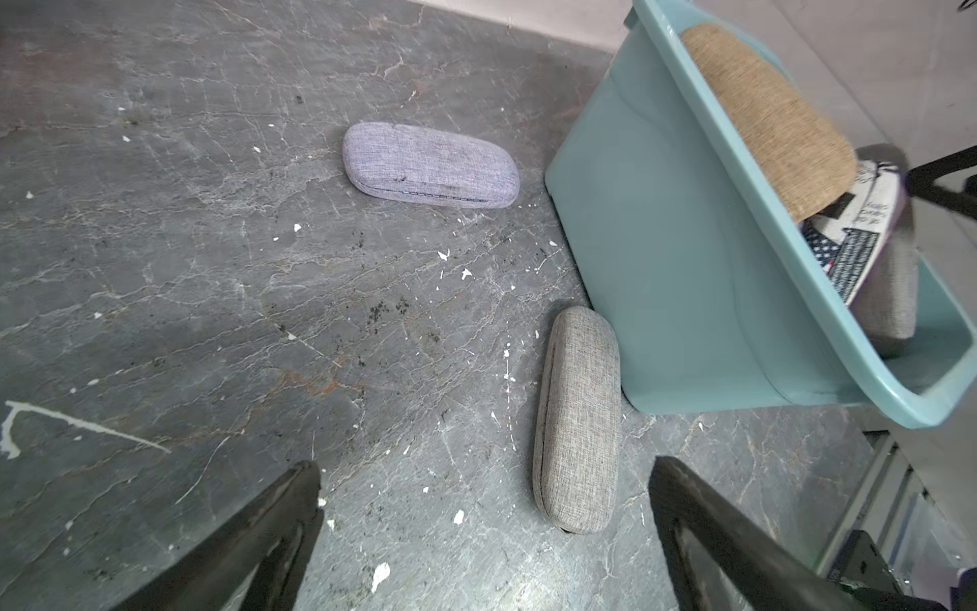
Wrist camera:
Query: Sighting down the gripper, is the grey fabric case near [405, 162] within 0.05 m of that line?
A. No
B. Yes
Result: A. No
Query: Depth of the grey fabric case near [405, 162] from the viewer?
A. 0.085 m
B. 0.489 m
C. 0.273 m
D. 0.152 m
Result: C. 0.273 m
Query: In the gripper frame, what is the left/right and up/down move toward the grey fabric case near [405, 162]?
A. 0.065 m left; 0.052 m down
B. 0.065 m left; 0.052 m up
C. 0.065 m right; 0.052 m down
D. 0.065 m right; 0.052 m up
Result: B. 0.065 m left; 0.052 m up
